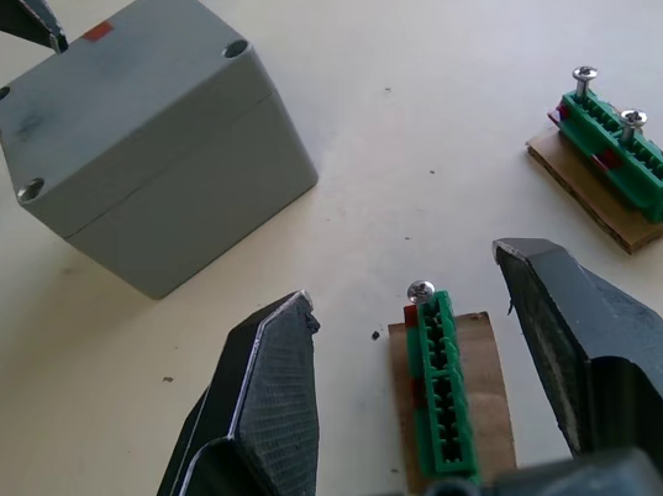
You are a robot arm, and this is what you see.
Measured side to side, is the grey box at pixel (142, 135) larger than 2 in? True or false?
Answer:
true
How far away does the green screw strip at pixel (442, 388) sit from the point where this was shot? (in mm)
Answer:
116
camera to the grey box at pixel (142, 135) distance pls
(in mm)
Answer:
135
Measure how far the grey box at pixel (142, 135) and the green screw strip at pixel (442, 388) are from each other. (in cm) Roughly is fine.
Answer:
11
